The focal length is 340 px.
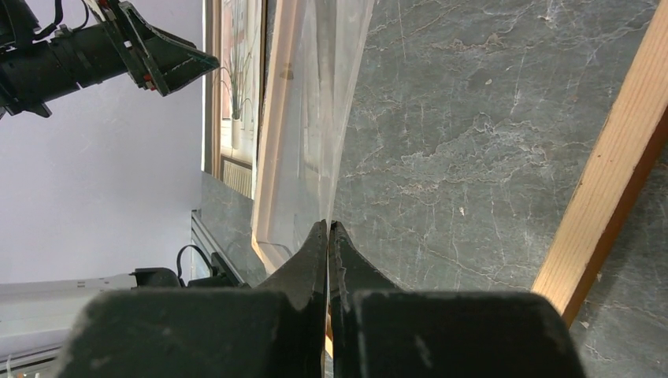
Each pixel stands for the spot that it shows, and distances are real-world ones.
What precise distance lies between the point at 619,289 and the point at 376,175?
0.529 ft

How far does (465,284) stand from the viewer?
0.671 feet

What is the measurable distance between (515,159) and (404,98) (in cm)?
9.0

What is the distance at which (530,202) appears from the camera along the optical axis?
0.17 metres

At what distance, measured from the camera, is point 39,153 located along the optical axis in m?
0.65

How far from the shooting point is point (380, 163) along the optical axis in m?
0.26

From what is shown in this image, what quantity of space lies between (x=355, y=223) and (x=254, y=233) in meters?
0.19

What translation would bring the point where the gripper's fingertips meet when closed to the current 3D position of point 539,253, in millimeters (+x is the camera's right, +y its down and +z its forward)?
(106, 15, 20)

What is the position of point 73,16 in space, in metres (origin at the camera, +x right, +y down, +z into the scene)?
(-0.468, -0.314, 0.611)

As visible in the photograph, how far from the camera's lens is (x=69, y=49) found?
14.52 inches

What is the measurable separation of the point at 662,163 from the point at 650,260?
0.127 feet

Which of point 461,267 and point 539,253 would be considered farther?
point 461,267

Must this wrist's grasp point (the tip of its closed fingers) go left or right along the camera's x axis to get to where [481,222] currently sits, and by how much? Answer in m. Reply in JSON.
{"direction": "right", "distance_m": 0.087}

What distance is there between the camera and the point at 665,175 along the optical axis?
0.13 m

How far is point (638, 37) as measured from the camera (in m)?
0.14

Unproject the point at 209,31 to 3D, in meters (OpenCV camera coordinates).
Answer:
(-0.226, -0.292, 0.621)

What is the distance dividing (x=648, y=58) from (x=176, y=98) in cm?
78.5

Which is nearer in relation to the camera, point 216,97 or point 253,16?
point 253,16

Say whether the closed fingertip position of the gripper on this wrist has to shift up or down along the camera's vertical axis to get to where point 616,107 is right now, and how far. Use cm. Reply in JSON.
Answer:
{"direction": "up", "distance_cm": 4.8}

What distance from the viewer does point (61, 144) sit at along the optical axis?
2.163ft

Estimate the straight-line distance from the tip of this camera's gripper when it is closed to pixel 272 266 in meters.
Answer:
0.28

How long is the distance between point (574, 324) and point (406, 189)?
12.2 cm

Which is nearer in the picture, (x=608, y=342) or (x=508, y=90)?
(x=608, y=342)

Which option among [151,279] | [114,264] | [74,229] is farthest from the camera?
[114,264]

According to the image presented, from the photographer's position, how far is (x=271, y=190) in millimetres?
412

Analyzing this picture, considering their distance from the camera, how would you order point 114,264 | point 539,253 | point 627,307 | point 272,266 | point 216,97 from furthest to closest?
point 114,264, point 216,97, point 272,266, point 539,253, point 627,307

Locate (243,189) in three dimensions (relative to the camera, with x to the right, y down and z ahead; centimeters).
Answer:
(-12.9, -0.1, 49.8)
